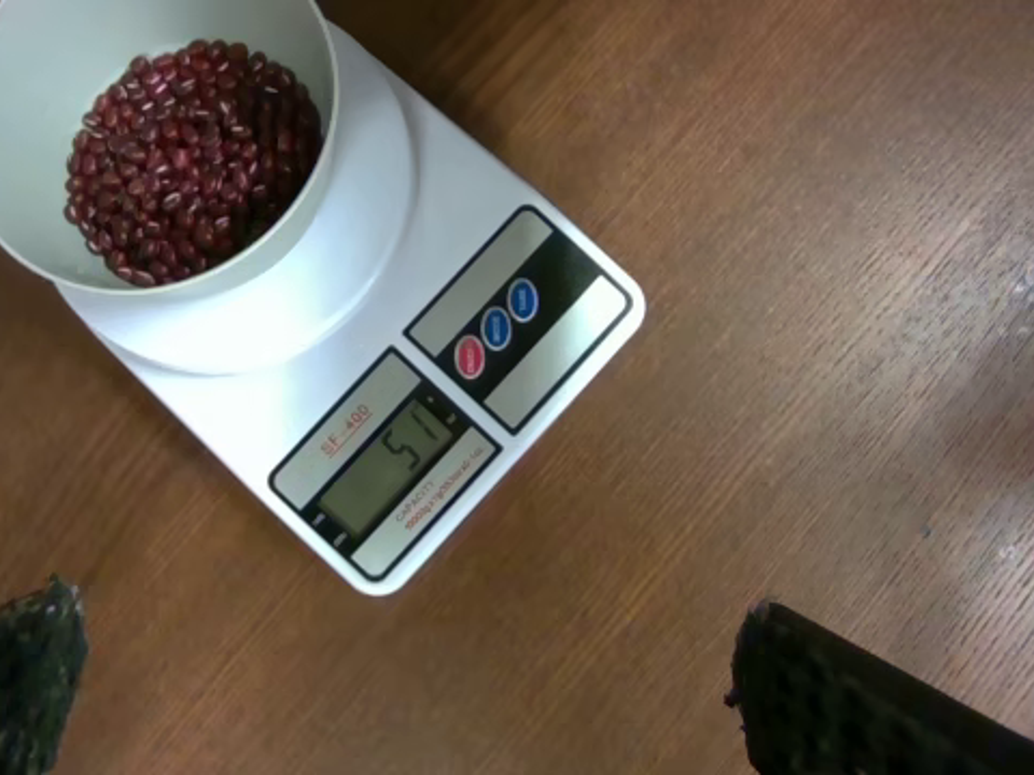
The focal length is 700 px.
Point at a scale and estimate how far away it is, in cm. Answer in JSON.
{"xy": [369, 377], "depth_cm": 25.5}
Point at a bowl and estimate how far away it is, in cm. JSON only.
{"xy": [54, 50], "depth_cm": 22.1}
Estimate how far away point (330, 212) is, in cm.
24.5
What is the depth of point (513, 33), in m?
0.29
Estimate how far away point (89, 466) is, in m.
0.28
